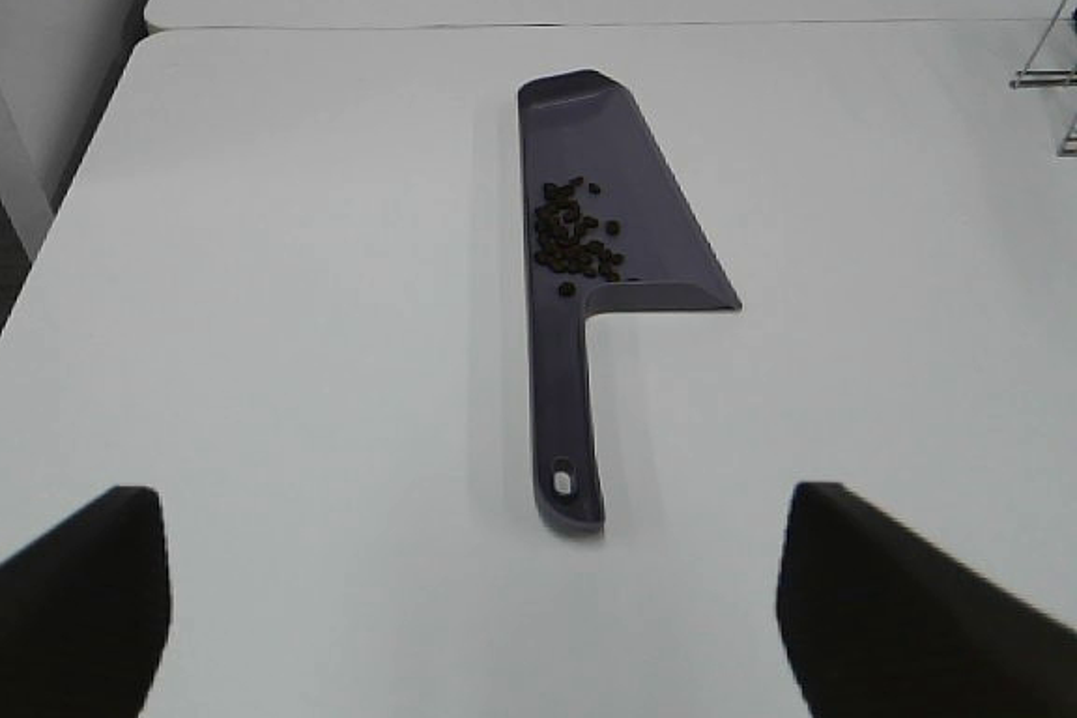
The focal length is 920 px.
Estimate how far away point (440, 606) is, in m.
0.387
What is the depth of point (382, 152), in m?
0.594
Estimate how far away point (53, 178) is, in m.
0.594
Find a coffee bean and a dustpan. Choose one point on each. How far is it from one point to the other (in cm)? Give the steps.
Coffee bean: pixel (573, 232), depth ≈ 54.3 cm
Dustpan: pixel (619, 143), depth ≈ 59.8 cm
Gap across the image ≈ 7.2 cm
Depth gap = 59.8 - 54.3 = 5.5 cm
Distance = √(gap across the image² + depth gap²) = √(7.2² + 5.5²) = 9.1 cm
